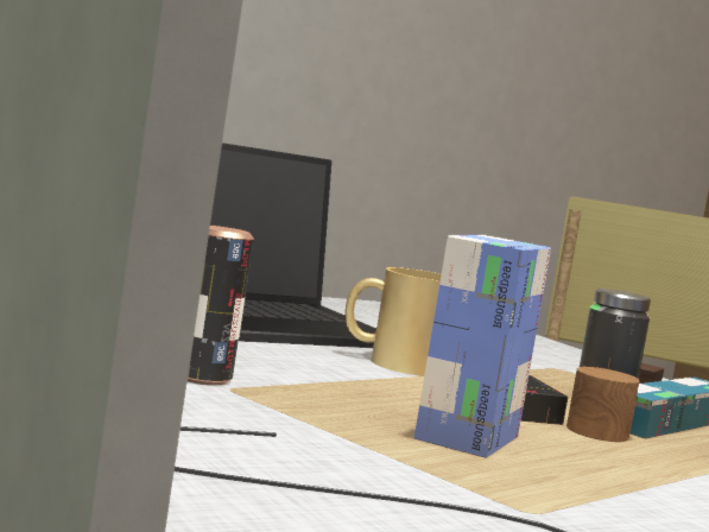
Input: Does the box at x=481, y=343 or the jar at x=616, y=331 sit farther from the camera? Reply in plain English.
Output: The jar is deeper.
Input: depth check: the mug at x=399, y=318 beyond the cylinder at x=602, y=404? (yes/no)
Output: yes
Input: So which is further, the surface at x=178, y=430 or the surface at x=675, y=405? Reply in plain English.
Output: The surface at x=675, y=405 is more distant.
